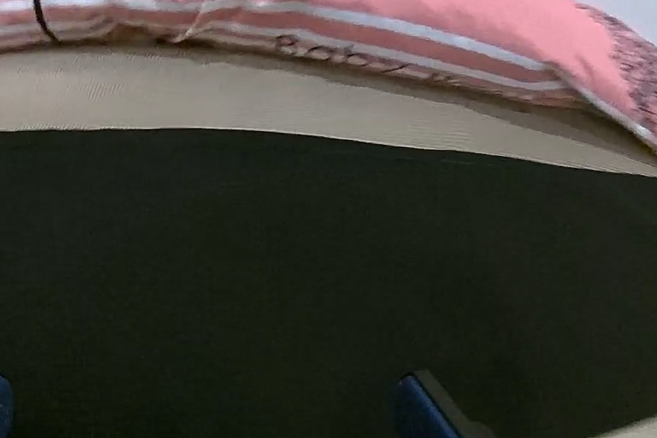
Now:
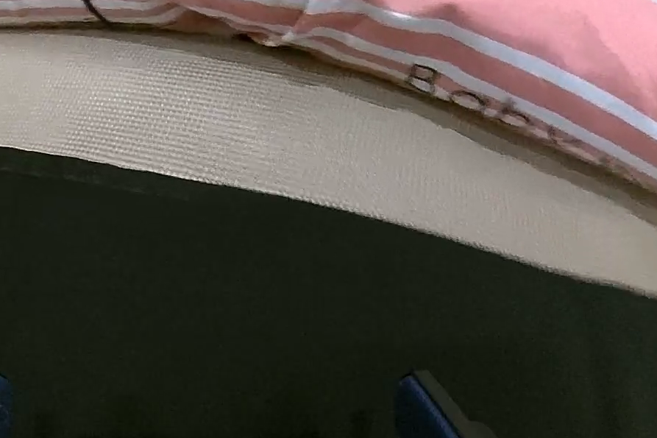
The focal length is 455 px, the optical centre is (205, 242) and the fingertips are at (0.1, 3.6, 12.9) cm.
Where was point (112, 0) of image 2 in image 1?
[63, 22]
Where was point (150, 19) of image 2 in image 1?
[92, 34]
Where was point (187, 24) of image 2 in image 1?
[118, 35]
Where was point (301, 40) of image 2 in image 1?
[199, 33]
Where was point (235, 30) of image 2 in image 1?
[153, 35]
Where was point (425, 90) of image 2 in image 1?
[289, 51]
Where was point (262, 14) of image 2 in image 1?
[171, 18]
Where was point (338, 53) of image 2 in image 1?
[226, 38]
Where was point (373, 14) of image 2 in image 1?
[245, 6]
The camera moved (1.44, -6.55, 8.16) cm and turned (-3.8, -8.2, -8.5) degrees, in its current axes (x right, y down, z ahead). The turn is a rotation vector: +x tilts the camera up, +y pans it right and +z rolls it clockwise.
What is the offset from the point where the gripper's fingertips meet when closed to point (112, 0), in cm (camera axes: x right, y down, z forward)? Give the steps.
Match in image 1: (63, 22)
Lens distortion: too large to triangulate
Depth by eye: about 22.8 cm
Right of the camera: about -5.3 cm
Down from the camera: about -13.7 cm
From the fingertips = (right, down, depth) - fingertips = (-5.3, -13.7, 22.8) - (0.1, 3.6, 12.9) = (-5.4, -17.3, 9.9) cm
Between the fingers? no
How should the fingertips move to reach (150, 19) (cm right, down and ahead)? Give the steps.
Match in image 1: (92, 34)
Lens distortion: too large to triangulate
Depth by eye: about 23.8 cm
Right of the camera: about -3.1 cm
Down from the camera: about -12.8 cm
From the fingertips = (right, down, depth) - fingertips = (-3.1, -12.8, 23.8) - (0.1, 3.6, 12.9) = (-3.2, -16.4, 10.9) cm
Between the fingers? no
